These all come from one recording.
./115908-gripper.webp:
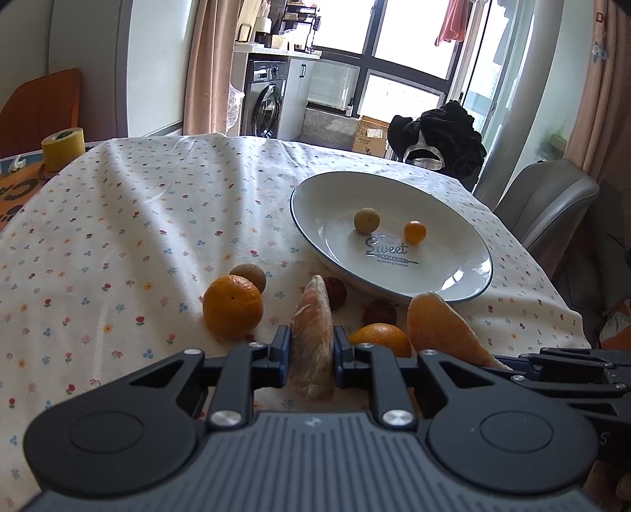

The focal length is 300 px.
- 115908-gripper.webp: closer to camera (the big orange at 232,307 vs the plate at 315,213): The big orange.
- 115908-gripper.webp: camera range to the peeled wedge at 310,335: 13 cm.
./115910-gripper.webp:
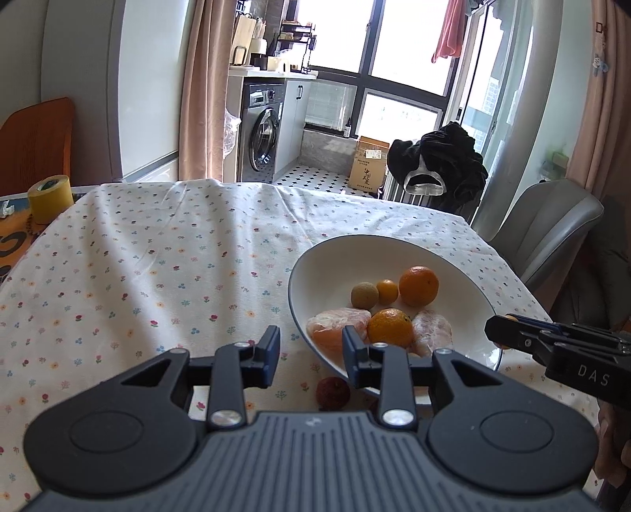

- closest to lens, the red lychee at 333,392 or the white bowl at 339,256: The red lychee.
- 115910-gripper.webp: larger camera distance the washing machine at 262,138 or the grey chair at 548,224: The washing machine.
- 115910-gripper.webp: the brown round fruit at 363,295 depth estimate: 27 cm.
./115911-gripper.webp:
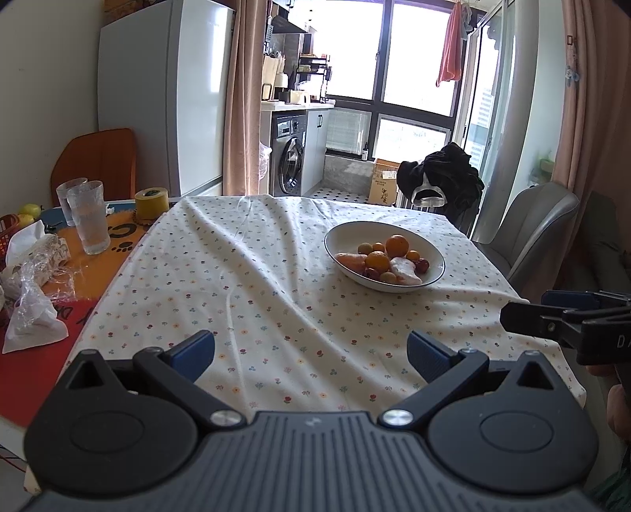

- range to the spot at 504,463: 4 cm.
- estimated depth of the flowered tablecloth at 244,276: 43 cm.
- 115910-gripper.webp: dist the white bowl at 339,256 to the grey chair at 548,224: 103 cm.
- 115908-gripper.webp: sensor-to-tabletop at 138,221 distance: 23 cm.
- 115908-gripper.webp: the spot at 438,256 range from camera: 29 cm.
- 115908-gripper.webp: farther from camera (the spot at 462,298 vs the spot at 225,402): The spot at 462,298.
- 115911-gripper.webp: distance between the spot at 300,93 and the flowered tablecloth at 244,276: 203 cm.
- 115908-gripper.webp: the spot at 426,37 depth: 187 cm.
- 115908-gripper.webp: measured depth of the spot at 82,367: 13 cm.
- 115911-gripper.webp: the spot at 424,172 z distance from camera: 132 cm.
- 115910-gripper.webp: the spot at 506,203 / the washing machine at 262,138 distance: 145 cm.
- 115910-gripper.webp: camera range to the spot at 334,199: 48 cm.
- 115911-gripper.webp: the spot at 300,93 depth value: 197 cm.
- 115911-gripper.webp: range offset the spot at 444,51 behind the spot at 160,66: 83 cm.
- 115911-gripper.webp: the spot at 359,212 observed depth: 69 cm.
